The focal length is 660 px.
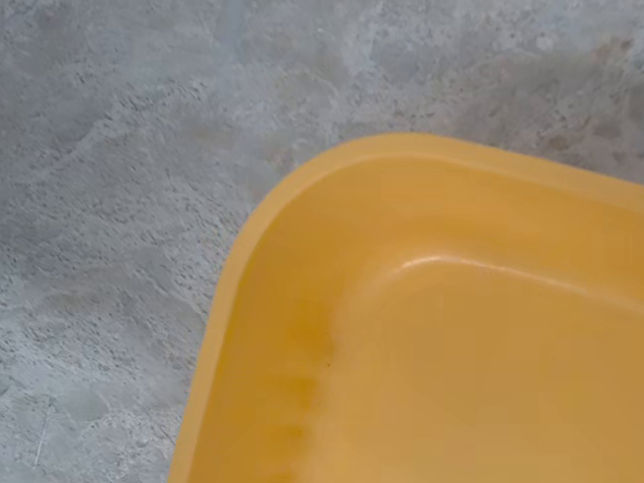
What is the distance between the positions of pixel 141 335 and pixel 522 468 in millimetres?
154

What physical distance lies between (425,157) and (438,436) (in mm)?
97

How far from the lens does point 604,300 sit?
205 mm

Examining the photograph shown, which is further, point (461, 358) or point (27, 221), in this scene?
point (27, 221)

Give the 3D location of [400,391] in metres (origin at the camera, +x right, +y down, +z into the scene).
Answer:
(0.028, 0.049, 0.231)

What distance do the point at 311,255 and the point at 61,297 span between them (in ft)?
0.42

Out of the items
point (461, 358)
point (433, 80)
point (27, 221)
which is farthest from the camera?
point (27, 221)

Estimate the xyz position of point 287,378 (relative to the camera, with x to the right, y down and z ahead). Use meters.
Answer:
(-0.010, 0.042, 0.222)

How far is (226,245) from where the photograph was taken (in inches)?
10.65

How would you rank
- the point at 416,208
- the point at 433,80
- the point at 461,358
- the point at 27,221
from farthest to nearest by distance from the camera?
1. the point at 27,221
2. the point at 433,80
3. the point at 461,358
4. the point at 416,208

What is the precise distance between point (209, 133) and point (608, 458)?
186mm

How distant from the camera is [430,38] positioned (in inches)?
9.99

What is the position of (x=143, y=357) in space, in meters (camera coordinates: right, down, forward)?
(-0.065, 0.043, 0.276)

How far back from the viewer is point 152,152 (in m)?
0.29

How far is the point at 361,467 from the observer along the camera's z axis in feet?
0.76

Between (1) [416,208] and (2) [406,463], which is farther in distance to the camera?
(2) [406,463]

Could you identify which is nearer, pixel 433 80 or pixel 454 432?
pixel 454 432

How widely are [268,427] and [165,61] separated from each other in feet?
0.47

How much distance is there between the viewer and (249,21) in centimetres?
28.2

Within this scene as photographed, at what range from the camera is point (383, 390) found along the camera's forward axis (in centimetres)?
23.4

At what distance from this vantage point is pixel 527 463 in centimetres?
20.8

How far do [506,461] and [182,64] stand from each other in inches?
7.34

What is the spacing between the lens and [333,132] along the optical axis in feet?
0.86
